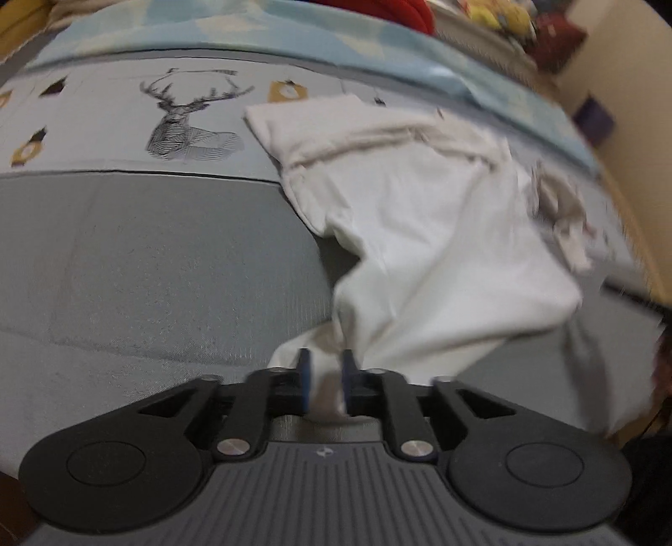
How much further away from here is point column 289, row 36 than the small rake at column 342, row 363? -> not in this picture
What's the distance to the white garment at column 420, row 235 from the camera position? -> 309 millimeters
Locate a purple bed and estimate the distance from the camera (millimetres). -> purple bed not visible
